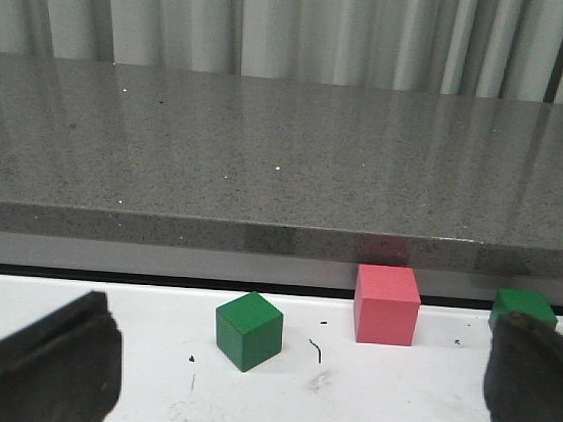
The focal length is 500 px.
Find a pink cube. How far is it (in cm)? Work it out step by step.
Location: (387, 296)
Opposite edges: (383, 344), (390, 266)
Size in the image = sqrt((390 - 383)**2 + (344 - 266)**2) = 78 px
Physical size ~ 8.2 cm
Distance from the camera = focal length * physical size / size in the image = 500 * 8.2 / 78 = 52.6 cm
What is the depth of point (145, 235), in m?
0.56
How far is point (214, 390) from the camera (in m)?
0.46
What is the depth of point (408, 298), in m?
0.50
